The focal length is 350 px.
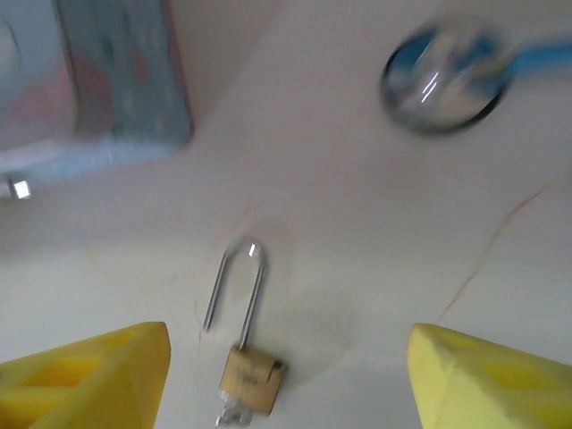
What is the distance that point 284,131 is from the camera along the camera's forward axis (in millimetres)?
168

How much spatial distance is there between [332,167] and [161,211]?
9.7 centimetres

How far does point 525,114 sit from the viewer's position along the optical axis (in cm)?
13.9

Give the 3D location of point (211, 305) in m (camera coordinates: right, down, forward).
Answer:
(-0.039, 0.049, 0.189)

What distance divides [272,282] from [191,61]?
0.120 m

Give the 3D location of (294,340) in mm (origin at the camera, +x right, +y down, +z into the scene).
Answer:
(5, 64, 178)

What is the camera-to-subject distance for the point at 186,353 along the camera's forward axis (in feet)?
0.649

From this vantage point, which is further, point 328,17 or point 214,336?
point 214,336

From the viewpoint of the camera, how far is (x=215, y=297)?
7.39 inches

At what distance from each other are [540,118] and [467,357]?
0.373 ft

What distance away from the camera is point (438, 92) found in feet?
0.443

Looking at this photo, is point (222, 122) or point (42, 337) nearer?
point (222, 122)

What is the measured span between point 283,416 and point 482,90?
17.9 cm

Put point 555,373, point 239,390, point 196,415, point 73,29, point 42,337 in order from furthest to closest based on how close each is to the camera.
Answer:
1. point 42,337
2. point 196,415
3. point 239,390
4. point 73,29
5. point 555,373

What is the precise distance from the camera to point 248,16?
167mm

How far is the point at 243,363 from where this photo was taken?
6.90 inches

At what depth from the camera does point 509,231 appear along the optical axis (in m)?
0.145

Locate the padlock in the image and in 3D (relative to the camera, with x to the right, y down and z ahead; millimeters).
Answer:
[251,376], at (-16, 80, 172)
